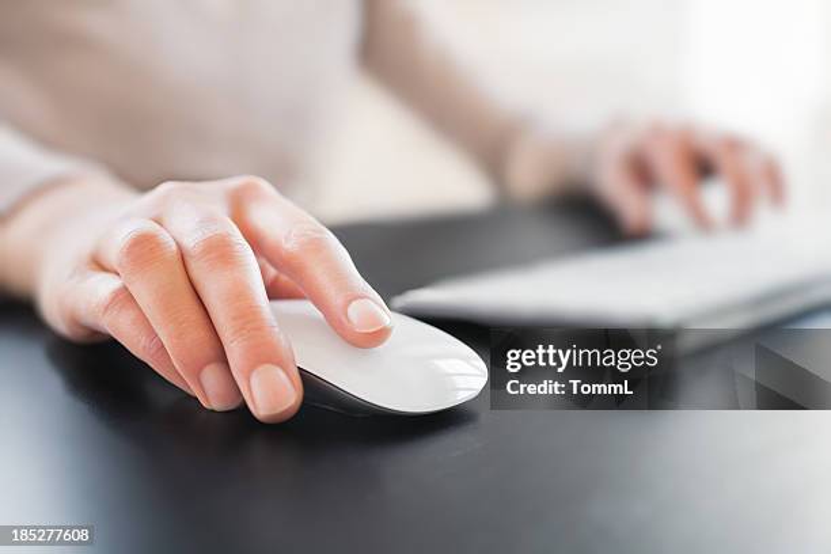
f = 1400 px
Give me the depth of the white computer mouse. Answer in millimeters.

Roughly 467 millimetres.

